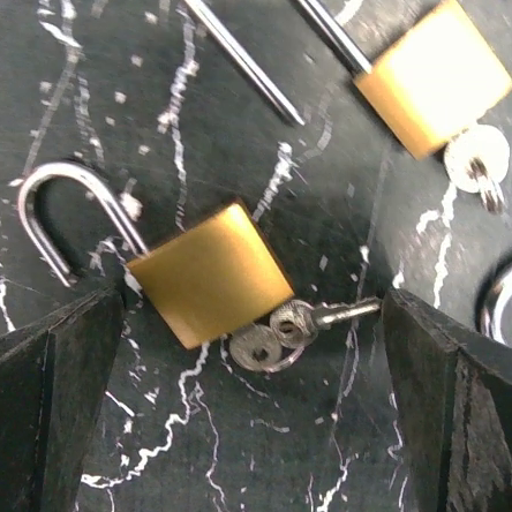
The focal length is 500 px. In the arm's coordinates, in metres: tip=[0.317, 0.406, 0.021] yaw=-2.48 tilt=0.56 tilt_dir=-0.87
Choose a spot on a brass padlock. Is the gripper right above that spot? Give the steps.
Brass padlock: pixel (210, 272)
Going straight down, the gripper lands at: (248, 299)
Gap right in the image ≈ -0.009 m
Gap up in the image ≈ 0.012 m
Image right, in the arm's axes = (cos(yaw), sin(yaw)) = (cos(-2.48), sin(-2.48)) = (-0.789, -0.614)
Image up, in the arm's axes = (-sin(yaw), cos(yaw)) = (0.614, -0.789)
Move = gap right * image right + gap up * image up = -0.009 * (-0.789, -0.614) + 0.012 * (0.614, -0.789) = (0.014, -0.004) m
Target = tip + move = (0.317, 0.406) + (0.014, -0.004) = (0.331, 0.402) m
Length of the move = sqrt(0.014^2 + (-0.004)^2) = 0.015 m
Lined up (within 0.02 m)? 0.015 < 0.02, so yes
